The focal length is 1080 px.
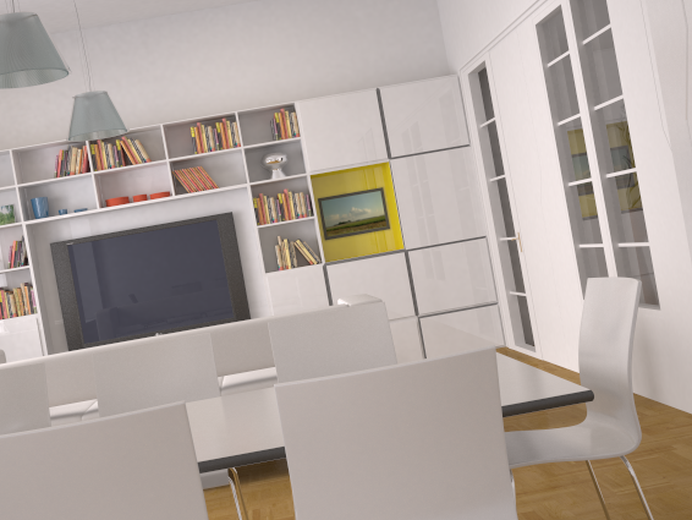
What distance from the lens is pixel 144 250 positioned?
971cm

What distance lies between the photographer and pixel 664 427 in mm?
5477

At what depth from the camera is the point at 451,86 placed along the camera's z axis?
971cm

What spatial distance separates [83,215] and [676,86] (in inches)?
245

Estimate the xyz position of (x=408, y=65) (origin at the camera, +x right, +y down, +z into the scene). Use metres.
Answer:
(0.58, -1.81, 10.07)

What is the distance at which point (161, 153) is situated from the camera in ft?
32.1

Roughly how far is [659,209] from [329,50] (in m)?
5.02

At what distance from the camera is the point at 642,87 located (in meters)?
5.55

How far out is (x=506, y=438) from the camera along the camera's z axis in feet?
11.4

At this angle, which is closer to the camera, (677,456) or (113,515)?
(113,515)

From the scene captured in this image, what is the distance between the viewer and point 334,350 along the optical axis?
169 inches

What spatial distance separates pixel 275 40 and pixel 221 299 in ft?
7.97

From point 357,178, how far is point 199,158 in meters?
1.45

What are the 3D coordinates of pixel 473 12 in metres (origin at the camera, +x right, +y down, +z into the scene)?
(1.03, -2.00, 8.77)

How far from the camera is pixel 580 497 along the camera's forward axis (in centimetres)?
446

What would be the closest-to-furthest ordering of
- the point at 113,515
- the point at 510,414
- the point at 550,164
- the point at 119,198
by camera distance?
the point at 113,515
the point at 510,414
the point at 550,164
the point at 119,198

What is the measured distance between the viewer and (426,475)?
2334 millimetres

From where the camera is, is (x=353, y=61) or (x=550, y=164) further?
(x=353, y=61)

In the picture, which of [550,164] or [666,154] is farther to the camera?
[550,164]

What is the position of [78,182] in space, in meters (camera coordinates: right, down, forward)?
(-2.42, -0.70, 9.73)

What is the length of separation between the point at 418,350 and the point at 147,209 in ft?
9.05

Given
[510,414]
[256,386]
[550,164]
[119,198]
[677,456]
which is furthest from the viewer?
[119,198]

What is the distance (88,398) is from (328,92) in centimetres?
501
